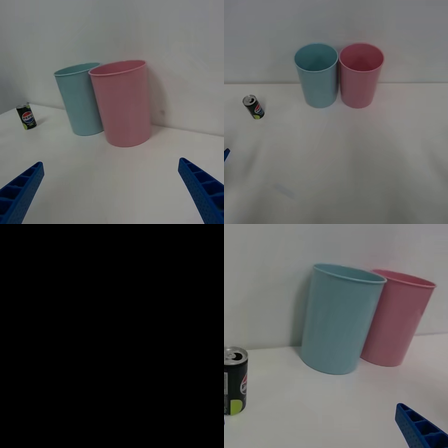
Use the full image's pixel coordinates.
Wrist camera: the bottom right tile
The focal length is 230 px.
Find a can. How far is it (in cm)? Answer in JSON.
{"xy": [231, 381], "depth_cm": 34.3}
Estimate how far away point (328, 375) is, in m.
0.537
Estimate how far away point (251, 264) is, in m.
0.484
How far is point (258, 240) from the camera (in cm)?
46.7
